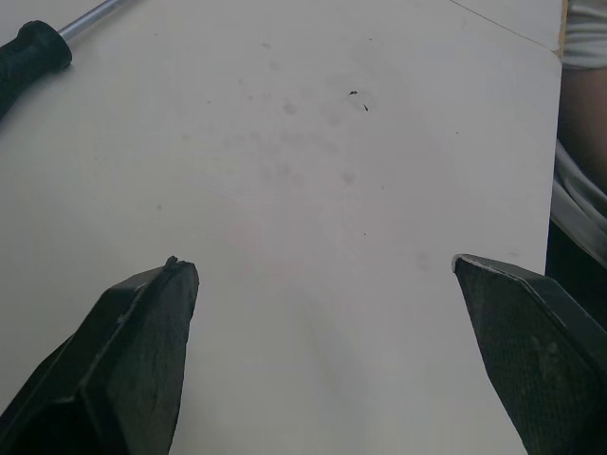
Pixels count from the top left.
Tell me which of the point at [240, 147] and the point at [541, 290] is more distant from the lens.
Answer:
the point at [240, 147]
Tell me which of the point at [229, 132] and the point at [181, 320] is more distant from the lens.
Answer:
the point at [229, 132]
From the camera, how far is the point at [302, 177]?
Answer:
about 175 mm
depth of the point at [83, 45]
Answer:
about 161 mm
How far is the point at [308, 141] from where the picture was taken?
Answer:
about 184 mm
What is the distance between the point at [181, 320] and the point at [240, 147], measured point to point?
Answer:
about 101 mm
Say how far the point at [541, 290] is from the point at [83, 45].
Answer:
about 193 mm
